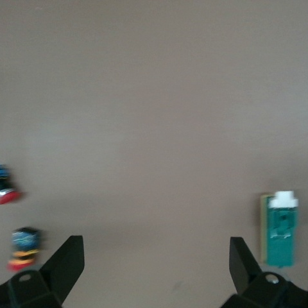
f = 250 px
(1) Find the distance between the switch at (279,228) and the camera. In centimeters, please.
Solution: 39.8 centimeters.
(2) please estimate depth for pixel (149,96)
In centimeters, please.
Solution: 47.1 centimeters.
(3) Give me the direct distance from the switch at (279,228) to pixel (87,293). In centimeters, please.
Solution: 38.3 centimeters.
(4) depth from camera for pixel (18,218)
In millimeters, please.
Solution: 517 millimeters.
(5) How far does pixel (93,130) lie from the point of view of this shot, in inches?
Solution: 19.3 inches.
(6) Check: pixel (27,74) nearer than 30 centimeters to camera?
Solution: No.
